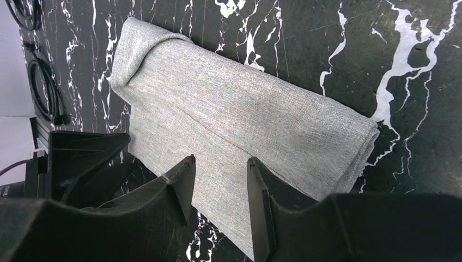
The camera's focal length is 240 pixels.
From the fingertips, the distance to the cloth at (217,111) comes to 7 cm.
